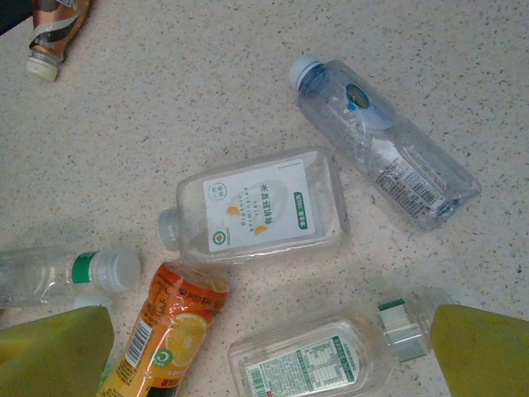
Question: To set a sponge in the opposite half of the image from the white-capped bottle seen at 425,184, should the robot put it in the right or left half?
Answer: left

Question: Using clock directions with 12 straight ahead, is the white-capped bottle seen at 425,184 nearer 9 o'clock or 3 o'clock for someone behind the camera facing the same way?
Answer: 3 o'clock

